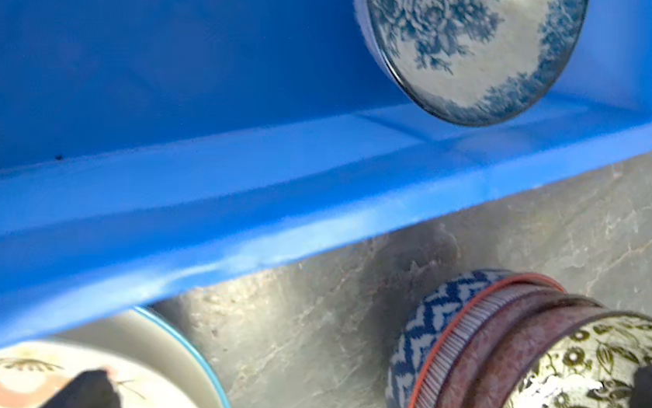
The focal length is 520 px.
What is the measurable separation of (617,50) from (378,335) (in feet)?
0.598

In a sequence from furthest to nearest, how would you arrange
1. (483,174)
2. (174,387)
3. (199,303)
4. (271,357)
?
1. (271,357)
2. (199,303)
3. (174,387)
4. (483,174)

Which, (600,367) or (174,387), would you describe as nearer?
(174,387)

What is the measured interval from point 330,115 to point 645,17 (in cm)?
14.1

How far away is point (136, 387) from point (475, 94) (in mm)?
167

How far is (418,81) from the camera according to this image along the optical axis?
0.222 meters

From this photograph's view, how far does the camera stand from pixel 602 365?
10.41 inches

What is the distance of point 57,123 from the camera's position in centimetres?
19.8

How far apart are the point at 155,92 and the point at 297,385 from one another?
0.155m

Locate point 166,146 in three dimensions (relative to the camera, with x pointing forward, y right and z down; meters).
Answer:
(0.216, -0.063, -0.023)

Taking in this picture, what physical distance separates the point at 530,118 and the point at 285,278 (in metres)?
0.134

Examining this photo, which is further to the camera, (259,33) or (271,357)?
(271,357)

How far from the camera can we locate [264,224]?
0.145 meters

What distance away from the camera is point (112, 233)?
14.5 centimetres

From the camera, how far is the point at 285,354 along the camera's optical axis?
0.277 metres

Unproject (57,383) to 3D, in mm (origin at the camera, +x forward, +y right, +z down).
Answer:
(193, -88, 53)

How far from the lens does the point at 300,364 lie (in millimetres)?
283

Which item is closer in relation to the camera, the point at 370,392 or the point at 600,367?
the point at 600,367

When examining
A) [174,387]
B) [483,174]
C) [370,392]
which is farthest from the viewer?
[370,392]

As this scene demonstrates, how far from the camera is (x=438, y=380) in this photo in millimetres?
238

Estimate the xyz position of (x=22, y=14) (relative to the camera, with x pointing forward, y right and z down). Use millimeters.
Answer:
(182, -105, -63)

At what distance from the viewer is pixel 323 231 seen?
0.492 ft
